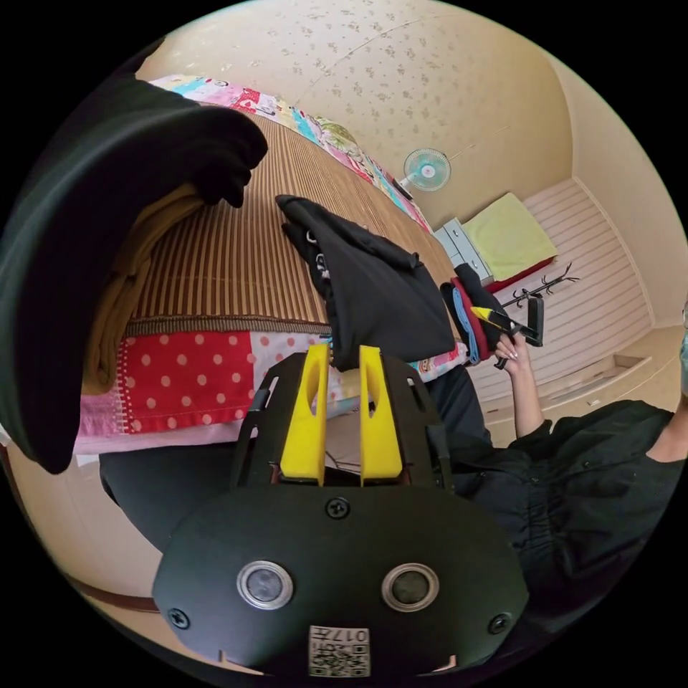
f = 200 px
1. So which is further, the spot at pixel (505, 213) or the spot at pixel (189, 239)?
spot at pixel (505, 213)
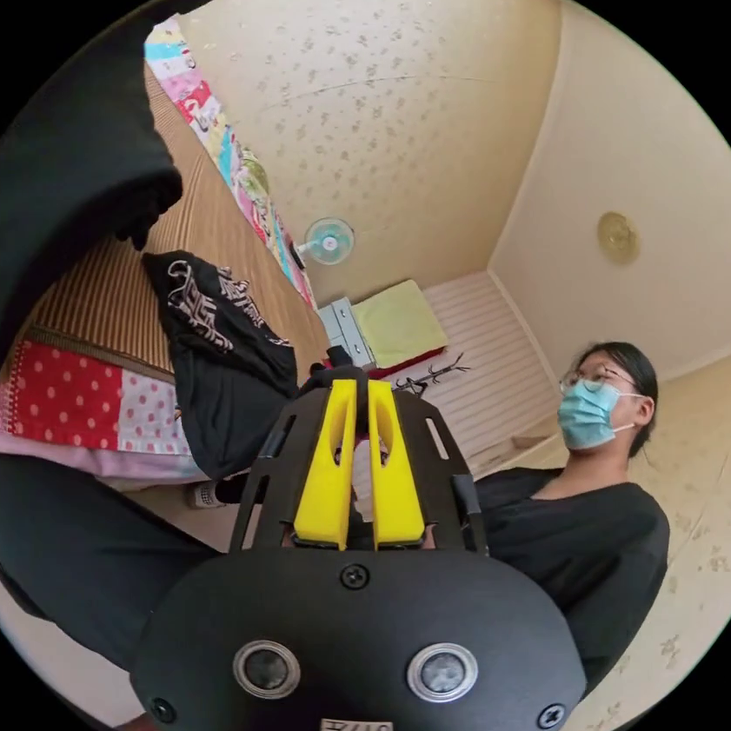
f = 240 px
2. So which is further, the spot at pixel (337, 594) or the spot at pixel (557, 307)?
spot at pixel (557, 307)
